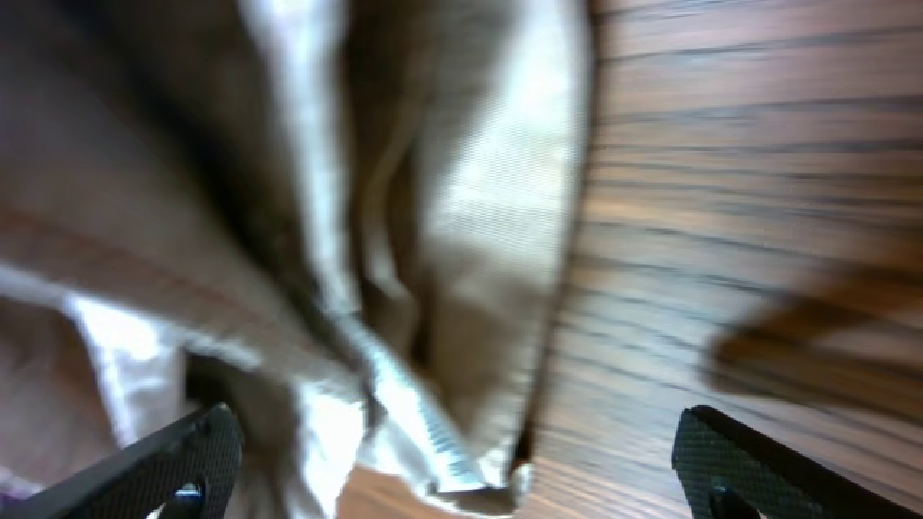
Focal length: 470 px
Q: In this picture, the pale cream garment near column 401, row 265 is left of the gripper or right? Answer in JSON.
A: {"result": "left"}
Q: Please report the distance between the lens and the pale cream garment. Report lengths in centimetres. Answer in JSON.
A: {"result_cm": 12.6}
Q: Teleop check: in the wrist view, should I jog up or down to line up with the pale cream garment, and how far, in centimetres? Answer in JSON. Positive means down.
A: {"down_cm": -1.6}
